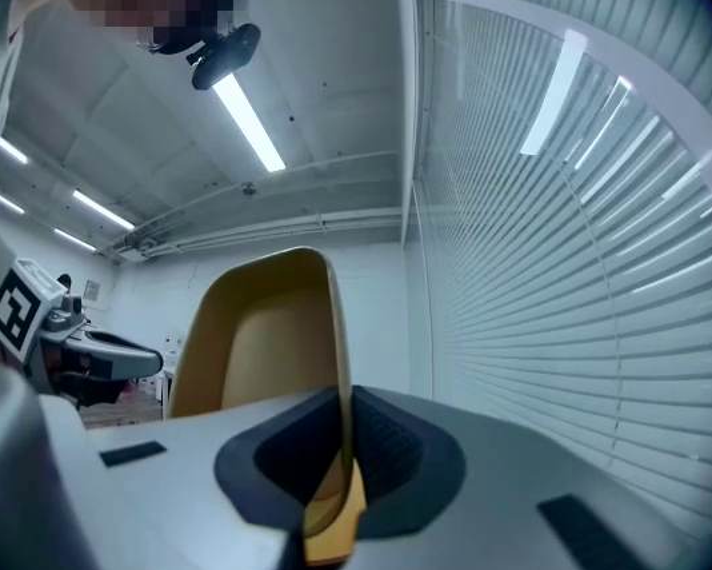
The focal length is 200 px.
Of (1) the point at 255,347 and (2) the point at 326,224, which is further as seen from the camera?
(2) the point at 326,224

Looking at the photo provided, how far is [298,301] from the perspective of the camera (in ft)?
0.509

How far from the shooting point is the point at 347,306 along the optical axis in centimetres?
254.5

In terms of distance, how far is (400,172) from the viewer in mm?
2020

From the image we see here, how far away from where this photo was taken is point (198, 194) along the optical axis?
9.351 feet

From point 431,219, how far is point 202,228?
4.006m

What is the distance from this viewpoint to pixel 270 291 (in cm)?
15.9

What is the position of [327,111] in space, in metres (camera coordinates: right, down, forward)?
(-0.299, -2.033, 1.910)

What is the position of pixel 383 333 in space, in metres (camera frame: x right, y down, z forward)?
(0.324, 0.563, 2.324)

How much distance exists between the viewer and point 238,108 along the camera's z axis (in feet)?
3.756

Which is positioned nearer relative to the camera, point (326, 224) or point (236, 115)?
point (236, 115)

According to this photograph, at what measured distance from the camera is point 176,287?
316.6 centimetres

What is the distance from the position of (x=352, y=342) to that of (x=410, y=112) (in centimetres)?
225.4

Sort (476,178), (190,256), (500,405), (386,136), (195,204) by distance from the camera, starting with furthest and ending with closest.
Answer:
1. (190,256)
2. (195,204)
3. (386,136)
4. (476,178)
5. (500,405)

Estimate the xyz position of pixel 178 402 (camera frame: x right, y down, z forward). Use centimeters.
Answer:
(-12.9, 8.7, 10.3)

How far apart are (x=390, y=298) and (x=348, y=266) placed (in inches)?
28.71

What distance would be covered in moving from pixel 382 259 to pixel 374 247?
225 mm

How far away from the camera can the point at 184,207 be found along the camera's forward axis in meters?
2.939

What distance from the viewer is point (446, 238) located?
32.24 inches

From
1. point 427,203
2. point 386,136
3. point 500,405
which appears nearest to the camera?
point 500,405

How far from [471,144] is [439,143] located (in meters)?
0.359

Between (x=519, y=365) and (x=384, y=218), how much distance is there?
7.480 feet
